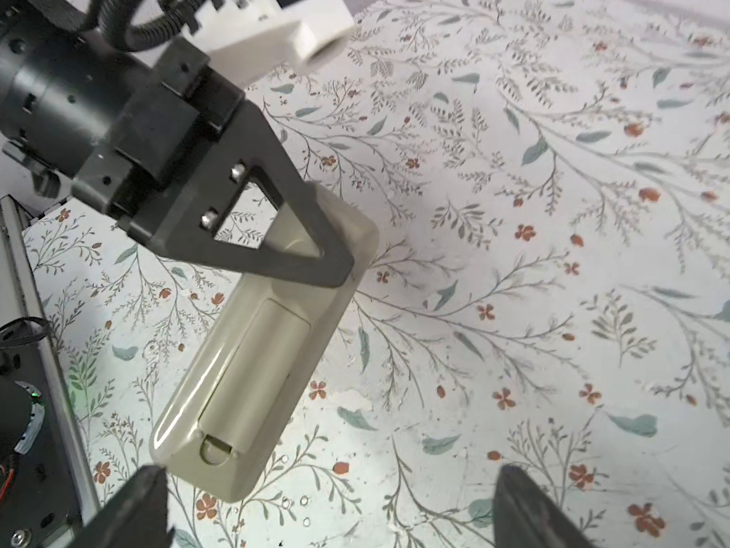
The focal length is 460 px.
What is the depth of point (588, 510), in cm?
27.1
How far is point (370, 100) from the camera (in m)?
0.541
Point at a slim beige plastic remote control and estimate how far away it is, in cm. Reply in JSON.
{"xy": [261, 355], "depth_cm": 19.6}
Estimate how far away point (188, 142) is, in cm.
17.0
